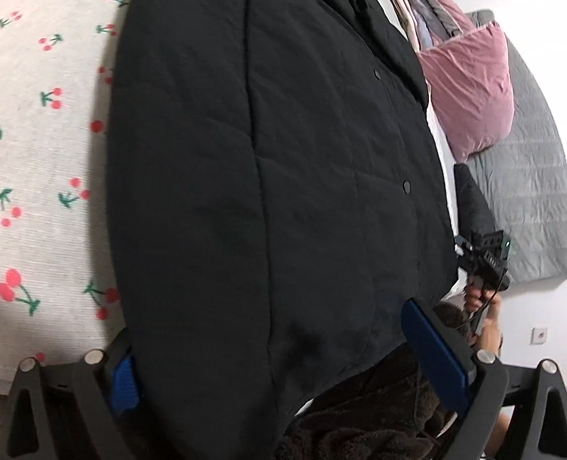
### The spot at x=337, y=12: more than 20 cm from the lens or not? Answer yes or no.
yes

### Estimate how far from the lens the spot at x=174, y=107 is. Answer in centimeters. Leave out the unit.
9.5

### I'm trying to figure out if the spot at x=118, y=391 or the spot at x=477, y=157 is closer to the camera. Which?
spot at x=118, y=391

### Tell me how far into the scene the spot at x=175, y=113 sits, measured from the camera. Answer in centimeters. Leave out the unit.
9.5

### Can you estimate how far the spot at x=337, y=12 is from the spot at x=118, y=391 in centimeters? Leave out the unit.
36.7

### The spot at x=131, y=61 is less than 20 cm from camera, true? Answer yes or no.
yes

